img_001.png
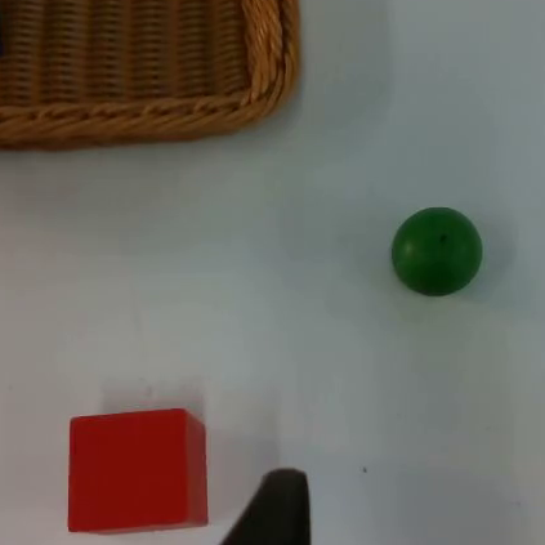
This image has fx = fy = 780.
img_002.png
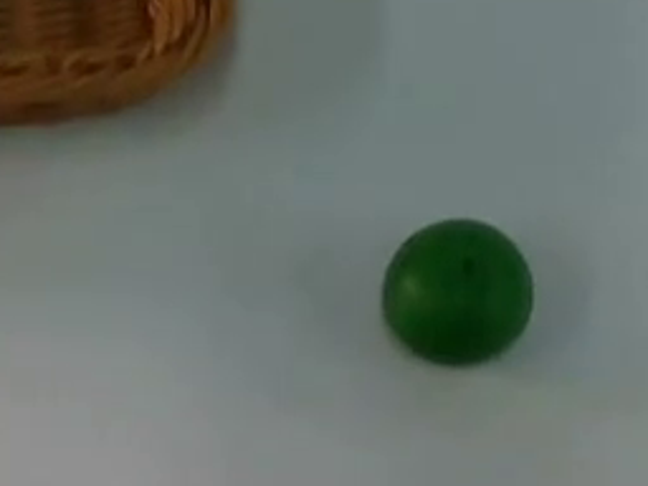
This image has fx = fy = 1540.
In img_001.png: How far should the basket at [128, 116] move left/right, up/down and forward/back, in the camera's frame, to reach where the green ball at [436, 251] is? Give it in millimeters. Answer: Right 145 mm, down 63 mm, forward 4 mm.
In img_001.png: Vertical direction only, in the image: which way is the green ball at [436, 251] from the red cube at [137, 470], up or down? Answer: Up.
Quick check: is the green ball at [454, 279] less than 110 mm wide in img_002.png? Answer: Yep.
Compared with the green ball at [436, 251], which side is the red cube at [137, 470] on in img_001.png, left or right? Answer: Left.
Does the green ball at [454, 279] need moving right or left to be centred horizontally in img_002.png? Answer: Left.
